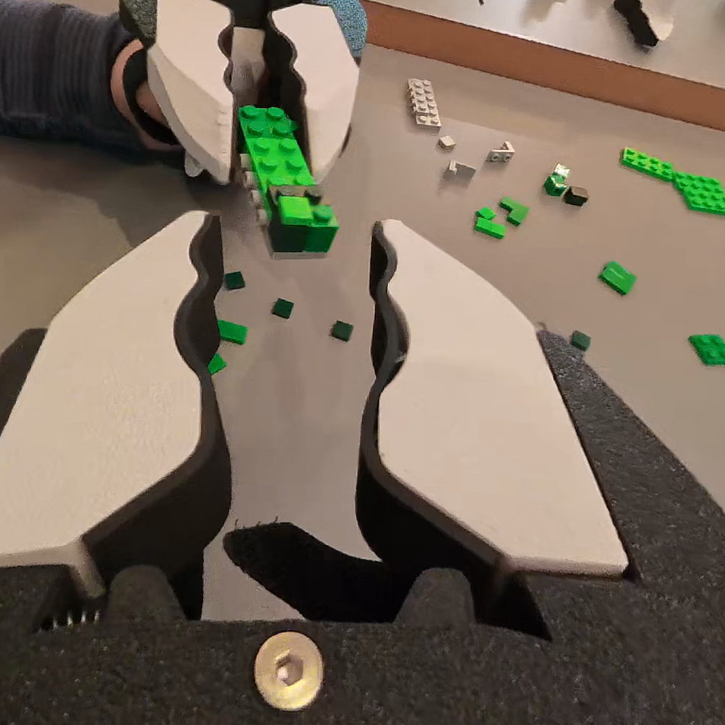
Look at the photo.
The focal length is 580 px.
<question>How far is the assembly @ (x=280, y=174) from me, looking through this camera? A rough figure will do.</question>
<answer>16 cm</answer>
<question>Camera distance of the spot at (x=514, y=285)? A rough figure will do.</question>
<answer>31 cm</answer>
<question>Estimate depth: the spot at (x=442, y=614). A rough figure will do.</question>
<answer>6 cm</answer>
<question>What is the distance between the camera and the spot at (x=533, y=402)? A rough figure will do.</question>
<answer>9 cm</answer>
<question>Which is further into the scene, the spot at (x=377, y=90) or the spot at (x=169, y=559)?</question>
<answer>The spot at (x=377, y=90)</answer>
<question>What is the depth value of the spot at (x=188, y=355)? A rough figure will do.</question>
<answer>9 cm</answer>
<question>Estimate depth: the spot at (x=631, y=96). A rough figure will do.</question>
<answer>42 cm</answer>
